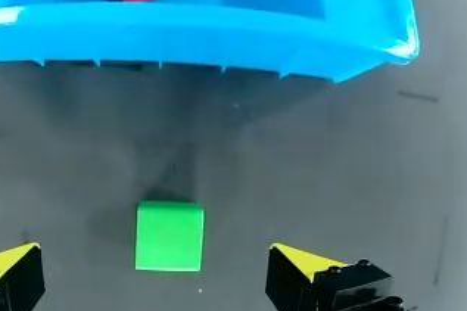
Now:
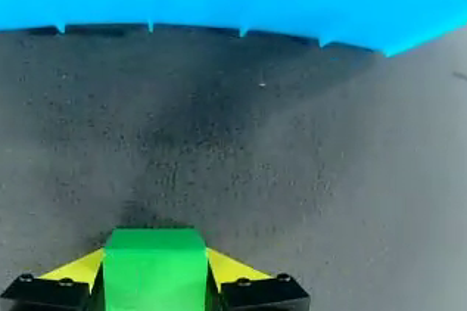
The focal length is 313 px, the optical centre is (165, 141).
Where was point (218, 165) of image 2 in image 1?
[206, 160]
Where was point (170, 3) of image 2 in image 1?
[175, 52]
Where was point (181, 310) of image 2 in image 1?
[180, 251]
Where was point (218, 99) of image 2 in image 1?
[207, 115]
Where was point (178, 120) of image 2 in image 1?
[179, 129]
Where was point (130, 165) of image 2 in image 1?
[146, 160]
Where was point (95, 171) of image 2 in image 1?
[121, 163]
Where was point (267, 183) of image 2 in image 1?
[240, 173]
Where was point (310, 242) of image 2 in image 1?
[273, 217]
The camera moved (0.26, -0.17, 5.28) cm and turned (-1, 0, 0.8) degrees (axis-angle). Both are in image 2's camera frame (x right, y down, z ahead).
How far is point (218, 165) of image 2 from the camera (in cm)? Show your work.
Same point in image 1: (206, 160)
Lens distortion: small
Without the rotation = (206, 160) rotated by (1, 0, -0.8) degrees = (206, 154)
Parallax in x = 206 − 218 = -12 px
Pixels from centre = 206 − 165 = 41 px
Depth = (focal length × move right − pixels from centre × move ahead) / parallax = (313 × 0.26 − 41 × 5.28) / (-12) = (81.38 − 216.48) / (-12) = -135.1 / (-12) = 11.3 cm
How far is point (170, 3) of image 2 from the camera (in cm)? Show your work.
Same point in image 1: (175, 52)
Lens distortion: too large to triangulate
Estimated depth ≈ 9.4 cm
